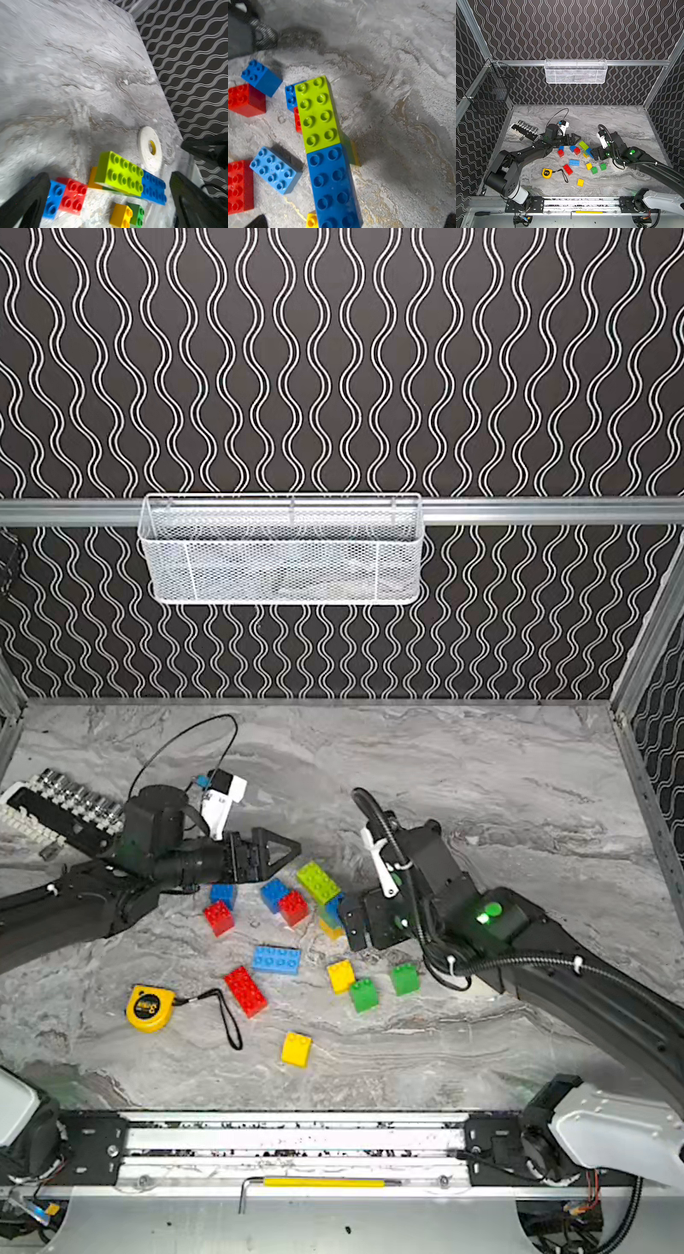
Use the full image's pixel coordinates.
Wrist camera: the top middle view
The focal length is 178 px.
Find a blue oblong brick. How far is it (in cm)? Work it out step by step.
Location: (333, 191)
Endpoints: (313, 195), (354, 186)
Apparent span = √((354 - 313)² + (195 - 186)²) = 42 px
Physical span ≈ 3.4 cm
Distance = focal length × physical span / apparent span = 178 × 3.4 / 42 = 14.4 cm
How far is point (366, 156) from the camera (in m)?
0.24
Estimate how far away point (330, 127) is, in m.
0.16
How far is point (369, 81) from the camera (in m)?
0.27
